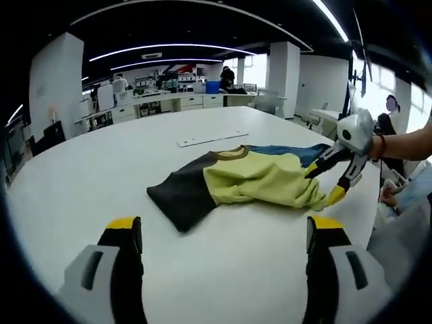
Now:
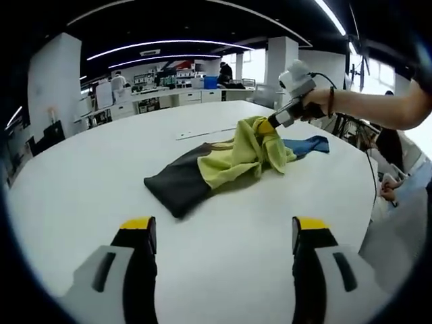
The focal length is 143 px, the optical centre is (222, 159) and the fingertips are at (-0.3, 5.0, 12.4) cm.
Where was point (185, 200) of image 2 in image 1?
[190, 212]
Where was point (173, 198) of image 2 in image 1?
[177, 209]
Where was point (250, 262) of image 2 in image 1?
[257, 274]
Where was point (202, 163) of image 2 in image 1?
[208, 173]
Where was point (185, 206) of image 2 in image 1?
[190, 220]
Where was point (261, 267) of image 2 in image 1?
[268, 277]
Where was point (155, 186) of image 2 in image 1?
[159, 196]
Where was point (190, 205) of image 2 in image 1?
[195, 218]
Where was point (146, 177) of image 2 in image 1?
[149, 187]
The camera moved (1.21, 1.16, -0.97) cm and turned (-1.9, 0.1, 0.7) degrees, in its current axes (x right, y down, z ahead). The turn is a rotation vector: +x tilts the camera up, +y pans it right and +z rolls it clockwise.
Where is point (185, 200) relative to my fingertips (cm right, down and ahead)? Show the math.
In image 1: (190, 212)
Lens distortion: small
Corrected for the turn = (190, 212) rotated by (1.9, -0.1, -0.7) degrees = (191, 207)
Disparity in y = 207 − 200 = 7 px, too small to triangulate
Depth ≈ 23.2 cm
Right of the camera ≈ -6.2 cm
Down from the camera ≈ 6.9 cm
Offset = (right, down, depth) − fingertips = (-6.2, 6.9, 23.2) − (-0.3, 5.0, 12.4) = (-5.9, 1.9, 10.8) cm
Between the fingers? no
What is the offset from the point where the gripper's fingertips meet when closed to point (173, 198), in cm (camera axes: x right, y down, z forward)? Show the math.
In image 1: (177, 209)
Lens distortion: small
Corrected for the turn = (177, 209) rotated by (1.9, -0.1, -0.7) degrees = (178, 204)
Disparity in y = 204 − 198 = 6 px, too small to triangulate
Depth ≈ 23.0 cm
Right of the camera ≈ -8.5 cm
Down from the camera ≈ 6.6 cm
Offset = (right, down, depth) − fingertips = (-8.5, 6.6, 23.0) − (-0.3, 5.0, 12.4) = (-8.2, 1.6, 10.6) cm
Between the fingers? no
